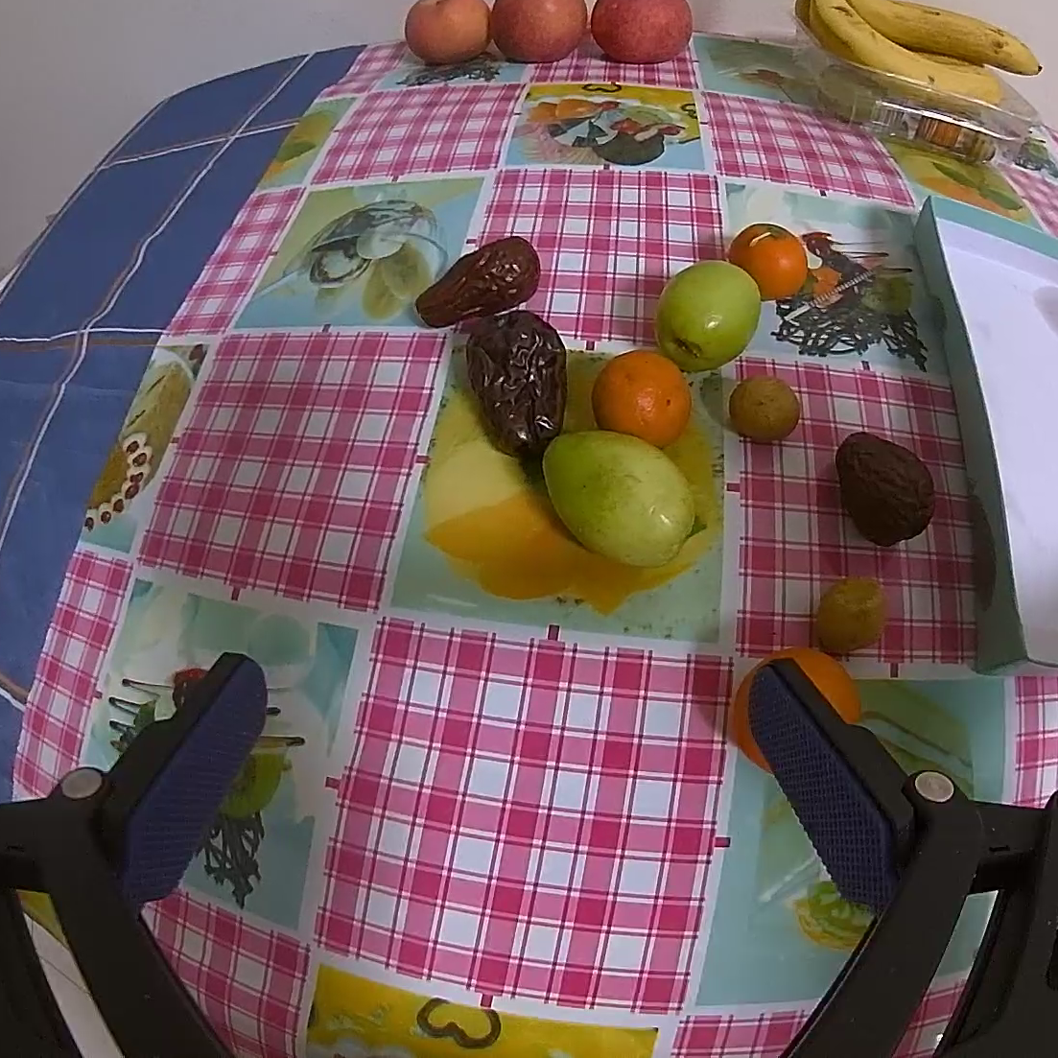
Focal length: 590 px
> Does the wrinkled dark date at (516,354) span less than 7 cm in width?
yes
> I'm curious, is the green fruit at (617,492) wider than 1.6 cm?
yes
> Hey, how would you shift the green fruit at (617,492) so it ends up where the wrinkled dark date at (516,354) is? Use the camera's left/right, up/down and forward/back. (Unit: centimeters)
2.9 to the left, 4.8 up, 3.2 forward
